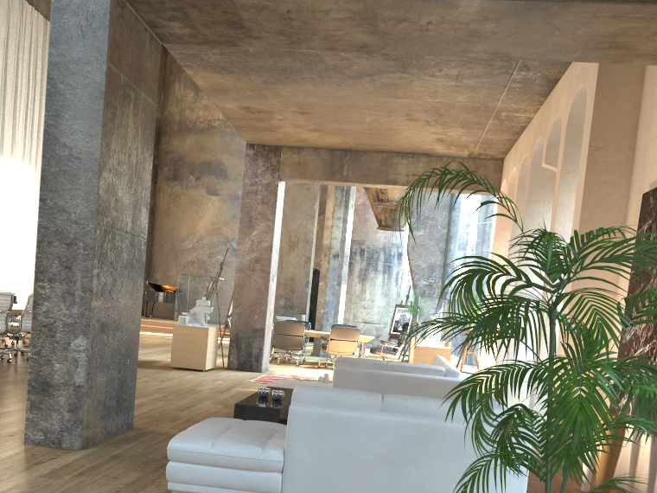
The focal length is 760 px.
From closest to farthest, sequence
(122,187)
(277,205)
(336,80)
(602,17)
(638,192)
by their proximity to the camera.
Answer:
(602,17), (122,187), (638,192), (336,80), (277,205)

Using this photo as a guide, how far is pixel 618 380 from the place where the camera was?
124 inches

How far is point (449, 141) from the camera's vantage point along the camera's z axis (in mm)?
11925

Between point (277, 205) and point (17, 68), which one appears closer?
point (277, 205)

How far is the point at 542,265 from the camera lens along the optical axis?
10.4 ft

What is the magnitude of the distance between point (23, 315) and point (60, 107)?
657 cm

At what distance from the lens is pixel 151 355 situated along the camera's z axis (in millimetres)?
14309

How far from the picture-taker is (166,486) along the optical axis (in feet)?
14.7

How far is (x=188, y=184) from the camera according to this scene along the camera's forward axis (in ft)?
89.4

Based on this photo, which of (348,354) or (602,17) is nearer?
(602,17)

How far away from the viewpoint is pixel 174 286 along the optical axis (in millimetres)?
27078

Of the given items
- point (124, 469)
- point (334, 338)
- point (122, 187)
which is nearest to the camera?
point (124, 469)

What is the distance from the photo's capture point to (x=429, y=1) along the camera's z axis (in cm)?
540

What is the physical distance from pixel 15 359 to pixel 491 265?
379 inches

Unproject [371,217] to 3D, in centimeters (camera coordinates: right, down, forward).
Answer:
(144, -94, 2649)

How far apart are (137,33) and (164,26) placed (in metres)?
0.26

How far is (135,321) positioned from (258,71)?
4.00 meters

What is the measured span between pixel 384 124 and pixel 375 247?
15282 mm

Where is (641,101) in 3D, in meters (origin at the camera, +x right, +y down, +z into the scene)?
(2.64, -1.19, 6.88)

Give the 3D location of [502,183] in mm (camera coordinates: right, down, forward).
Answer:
(2774, -964, 12672)

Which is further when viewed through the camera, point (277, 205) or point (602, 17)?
point (277, 205)

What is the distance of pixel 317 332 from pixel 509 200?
1272 centimetres

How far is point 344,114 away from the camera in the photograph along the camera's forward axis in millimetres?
10855
